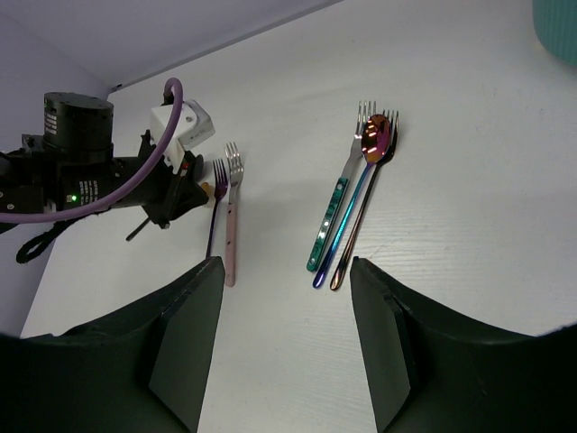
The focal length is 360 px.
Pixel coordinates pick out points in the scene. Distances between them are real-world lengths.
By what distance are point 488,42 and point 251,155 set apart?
1.058 feet

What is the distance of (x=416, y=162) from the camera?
383 mm

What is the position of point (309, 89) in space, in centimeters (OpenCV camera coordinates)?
(3.5, -18.0, 51.0)

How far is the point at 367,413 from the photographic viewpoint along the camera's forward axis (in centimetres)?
32.0

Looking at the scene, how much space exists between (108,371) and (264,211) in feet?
1.37

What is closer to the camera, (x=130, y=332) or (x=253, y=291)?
(x=130, y=332)

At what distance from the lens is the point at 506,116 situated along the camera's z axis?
0.35m

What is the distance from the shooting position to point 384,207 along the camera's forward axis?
38.4 centimetres

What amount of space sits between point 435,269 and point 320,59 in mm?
350

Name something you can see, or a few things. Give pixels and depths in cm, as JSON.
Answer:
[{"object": "teal caddy", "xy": [561, 25], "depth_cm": 29.4}]

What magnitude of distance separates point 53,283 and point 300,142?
0.58m

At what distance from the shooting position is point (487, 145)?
13.73 inches

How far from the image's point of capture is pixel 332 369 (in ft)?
1.15

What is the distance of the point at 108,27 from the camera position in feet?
2.36

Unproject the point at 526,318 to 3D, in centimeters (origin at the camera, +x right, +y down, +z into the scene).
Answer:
(19.5, 8.4, 28.4)

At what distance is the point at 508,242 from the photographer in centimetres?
30.9

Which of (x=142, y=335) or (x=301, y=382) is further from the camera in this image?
(x=301, y=382)
